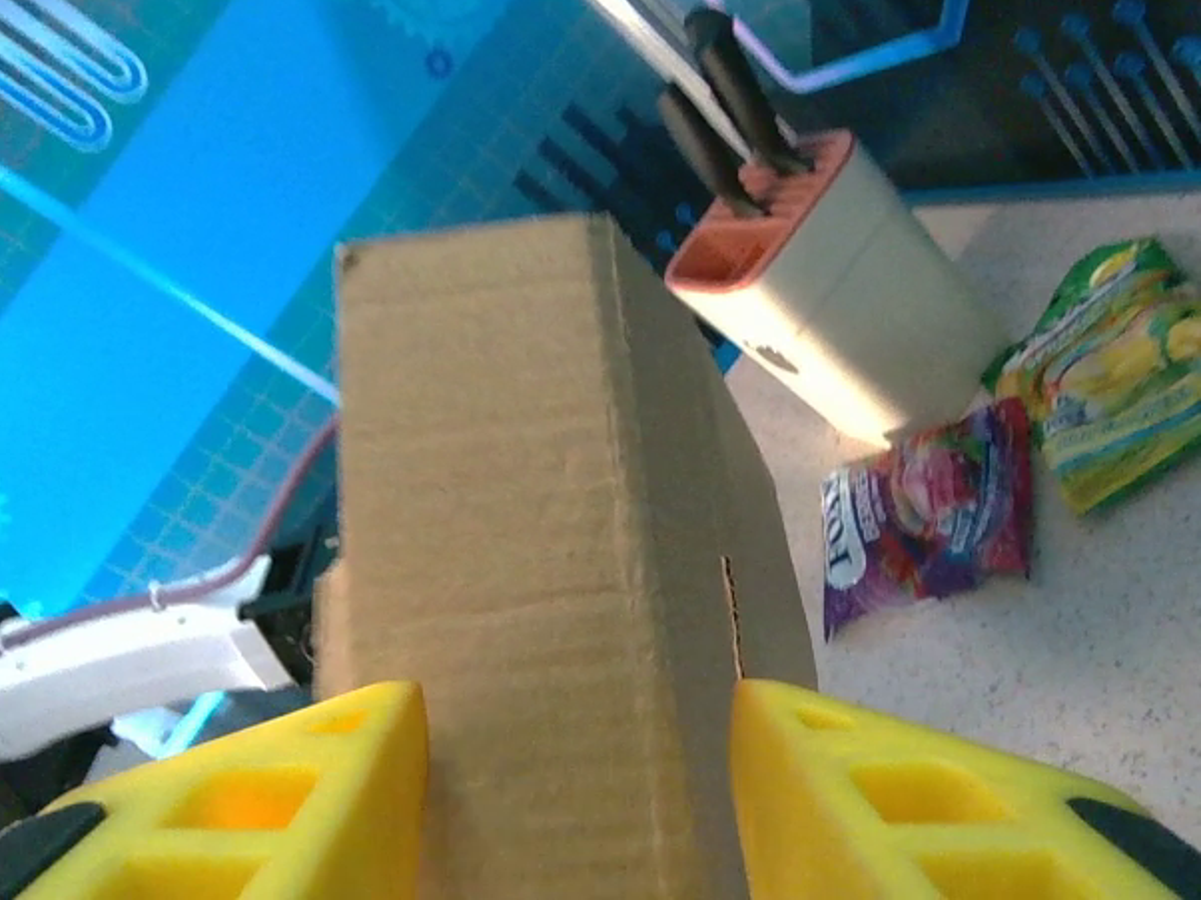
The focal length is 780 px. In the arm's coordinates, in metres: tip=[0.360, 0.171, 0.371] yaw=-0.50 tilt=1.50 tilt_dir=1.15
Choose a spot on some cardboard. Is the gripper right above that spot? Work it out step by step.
Cardboard: pixel (555, 481)
Going straight down, the gripper lands at: (623, 747)
Gap right in the picture ≈ 0.010 m (measured in the arm's xy plane; from this camera angle, the point appears left of the landing spot)
Gap up in the picture ≈ 0.025 m
Picture right, in the arm's axes = (cos(yaw), sin(yaw)) = (cos(-0.50), sin(-0.50)) = (0.878, -0.479)
Picture up, in the arm's axes = (-sin(yaw), cos(yaw)) = (0.479, 0.878)
Move = gap right · picture right + gap up · picture up = 0.010 · (0.878, -0.479) + 0.025 · (0.479, 0.878) = (0.021, 0.017) m
Goal = tip + move = (0.360, 0.171) + (0.021, 0.017) = (0.381, 0.188) m
Length of the move = √(0.021² + 0.017²) = 0.027 m
Lined up (within 0.02 m)? 0.027 ≥ 0.02, so no
